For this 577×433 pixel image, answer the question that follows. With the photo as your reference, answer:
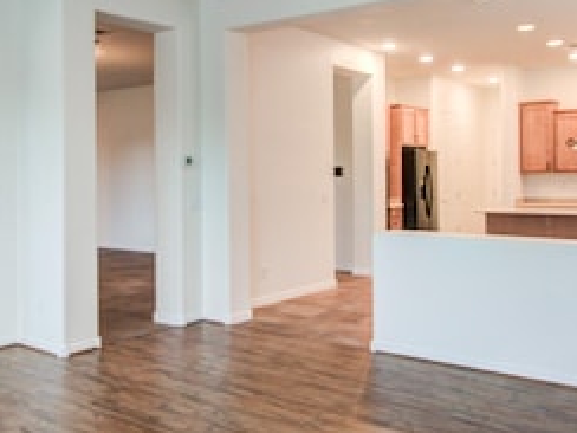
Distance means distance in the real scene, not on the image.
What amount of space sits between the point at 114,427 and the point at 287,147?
13.3 ft

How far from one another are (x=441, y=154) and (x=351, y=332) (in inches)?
202

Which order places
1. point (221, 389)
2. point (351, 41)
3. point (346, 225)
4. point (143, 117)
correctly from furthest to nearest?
1. point (143, 117)
2. point (346, 225)
3. point (351, 41)
4. point (221, 389)

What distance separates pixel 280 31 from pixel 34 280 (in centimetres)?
357

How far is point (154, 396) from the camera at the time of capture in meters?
4.10

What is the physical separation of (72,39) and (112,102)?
733 centimetres

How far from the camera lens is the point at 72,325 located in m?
4.99

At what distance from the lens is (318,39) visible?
7315 millimetres

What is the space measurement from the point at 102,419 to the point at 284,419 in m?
1.02

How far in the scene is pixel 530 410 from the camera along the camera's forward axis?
4002mm

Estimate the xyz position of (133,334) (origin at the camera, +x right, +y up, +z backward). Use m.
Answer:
(-1.35, -0.99, -5.62)

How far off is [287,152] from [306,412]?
3687 mm

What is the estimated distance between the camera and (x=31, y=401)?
399 cm

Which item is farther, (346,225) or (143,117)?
(143,117)

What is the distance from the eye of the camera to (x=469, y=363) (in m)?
4.83

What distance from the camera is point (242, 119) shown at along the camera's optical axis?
598 centimetres

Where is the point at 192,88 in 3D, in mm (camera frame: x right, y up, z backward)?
(-912, 1203, -5964)

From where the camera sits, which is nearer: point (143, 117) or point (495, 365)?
point (495, 365)

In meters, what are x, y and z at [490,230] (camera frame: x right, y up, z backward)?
(2.04, -0.12, -6.92)

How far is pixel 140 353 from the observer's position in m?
5.05

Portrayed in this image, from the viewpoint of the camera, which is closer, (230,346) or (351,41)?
(230,346)

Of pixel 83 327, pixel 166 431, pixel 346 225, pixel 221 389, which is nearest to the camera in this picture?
pixel 166 431

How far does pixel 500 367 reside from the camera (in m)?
4.71
